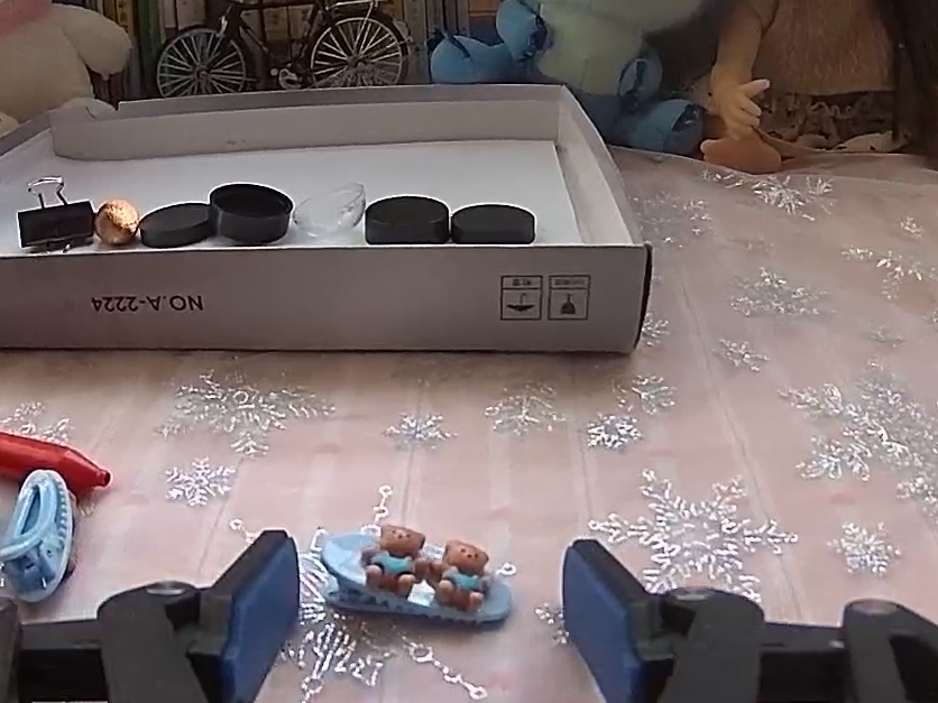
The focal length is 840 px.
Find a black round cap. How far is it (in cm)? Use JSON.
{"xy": [395, 220], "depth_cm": 32.2}
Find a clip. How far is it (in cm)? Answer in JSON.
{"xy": [46, 230], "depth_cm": 33.1}
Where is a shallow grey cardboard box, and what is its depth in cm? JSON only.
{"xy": [90, 296], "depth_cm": 24.9}
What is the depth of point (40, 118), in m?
0.44
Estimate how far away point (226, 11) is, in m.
0.55
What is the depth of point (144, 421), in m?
0.23
